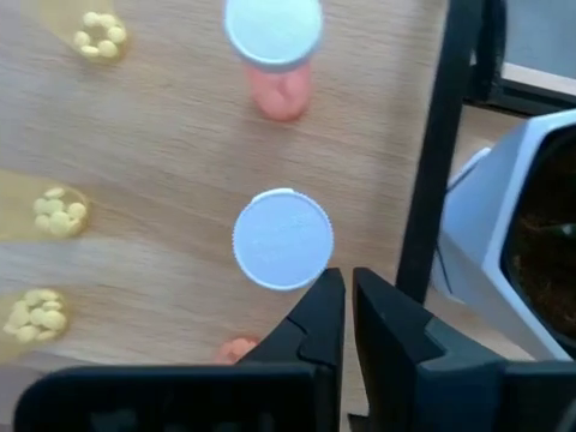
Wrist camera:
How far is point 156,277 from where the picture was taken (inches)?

6.5 inches

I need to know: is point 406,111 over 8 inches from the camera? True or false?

False

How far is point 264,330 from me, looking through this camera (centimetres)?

16.2 centimetres

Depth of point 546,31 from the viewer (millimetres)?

1146 millimetres

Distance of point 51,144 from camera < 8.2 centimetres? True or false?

False

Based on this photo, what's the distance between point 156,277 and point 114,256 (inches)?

0.8 inches

